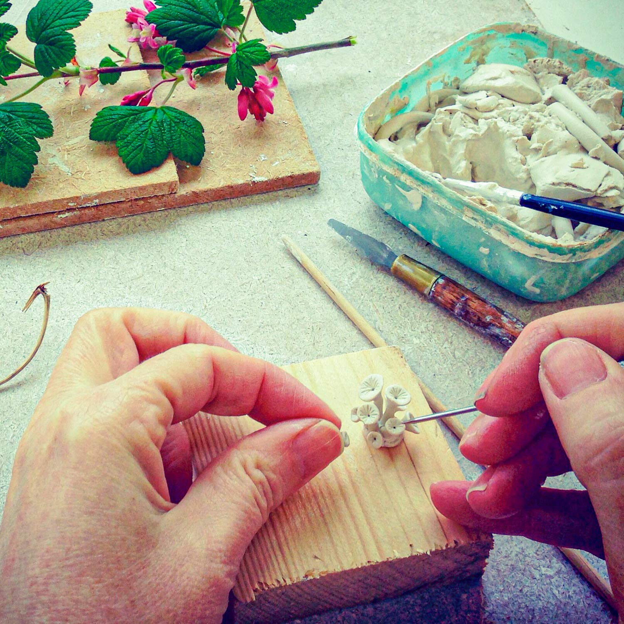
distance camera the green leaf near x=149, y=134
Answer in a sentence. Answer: Relative to the camera, the green leaf near x=149, y=134 sits at a depth of 43.8 centimetres.
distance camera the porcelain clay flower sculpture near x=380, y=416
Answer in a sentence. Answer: Relative to the camera, the porcelain clay flower sculpture near x=380, y=416 sits at a depth of 32.9 centimetres.
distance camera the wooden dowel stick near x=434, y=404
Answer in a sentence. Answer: Relative to the camera, the wooden dowel stick near x=434, y=404 sits at a depth of 37.2 centimetres.
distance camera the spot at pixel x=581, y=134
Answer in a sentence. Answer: Relative to the camera, the spot at pixel x=581, y=134 sits at a depth of 40.5 centimetres.
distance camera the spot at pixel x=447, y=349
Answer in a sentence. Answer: Relative to the camera, the spot at pixel x=447, y=349 sits at a depth of 39.9 centimetres.
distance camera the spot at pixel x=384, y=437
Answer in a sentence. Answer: Relative to the camera, the spot at pixel x=384, y=437 sits at a depth of 32.9 centimetres.
